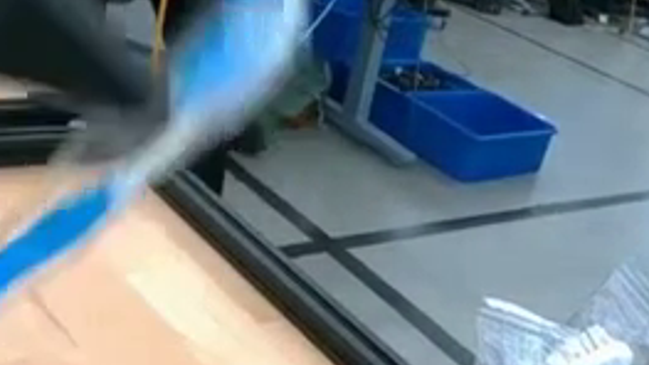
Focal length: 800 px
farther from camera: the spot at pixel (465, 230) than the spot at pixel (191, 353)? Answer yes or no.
Yes

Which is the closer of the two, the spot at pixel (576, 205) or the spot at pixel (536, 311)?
The spot at pixel (536, 311)

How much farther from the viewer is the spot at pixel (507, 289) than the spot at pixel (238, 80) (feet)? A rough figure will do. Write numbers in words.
Seven feet

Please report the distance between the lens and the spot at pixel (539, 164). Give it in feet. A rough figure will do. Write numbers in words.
Eleven feet

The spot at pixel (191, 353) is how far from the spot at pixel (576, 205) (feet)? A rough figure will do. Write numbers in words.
Nine feet

